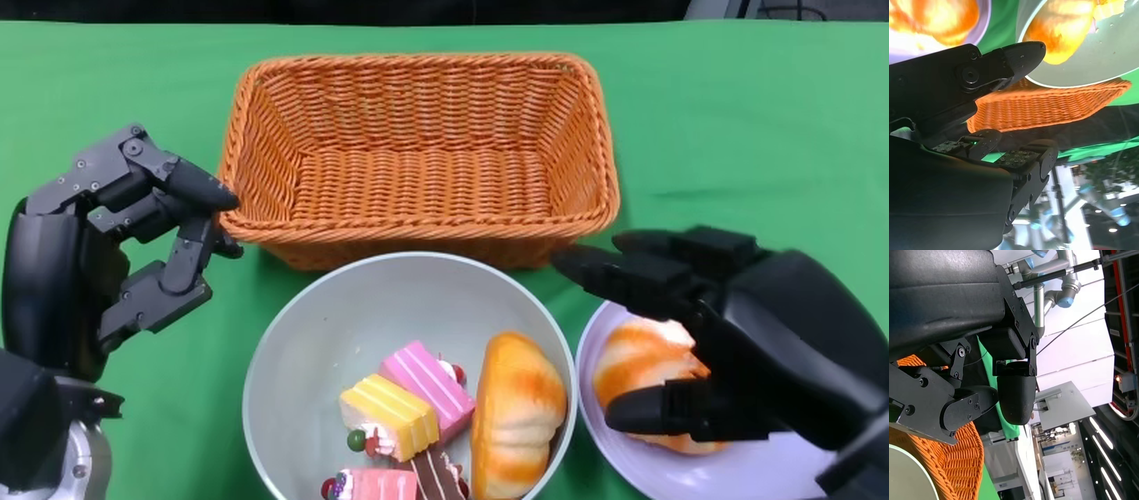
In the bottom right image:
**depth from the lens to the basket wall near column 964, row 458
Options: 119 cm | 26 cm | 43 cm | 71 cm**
43 cm

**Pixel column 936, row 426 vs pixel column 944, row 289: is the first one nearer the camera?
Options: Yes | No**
No

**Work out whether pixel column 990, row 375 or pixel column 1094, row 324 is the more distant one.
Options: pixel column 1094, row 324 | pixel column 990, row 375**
pixel column 1094, row 324

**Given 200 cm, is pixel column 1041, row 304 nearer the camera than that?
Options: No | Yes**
Yes

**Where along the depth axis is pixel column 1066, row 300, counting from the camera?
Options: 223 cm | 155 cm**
155 cm

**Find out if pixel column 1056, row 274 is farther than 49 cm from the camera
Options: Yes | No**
Yes

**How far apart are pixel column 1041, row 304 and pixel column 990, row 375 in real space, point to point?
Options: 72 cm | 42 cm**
72 cm

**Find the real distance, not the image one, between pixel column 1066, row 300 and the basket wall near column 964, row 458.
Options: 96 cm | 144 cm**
144 cm

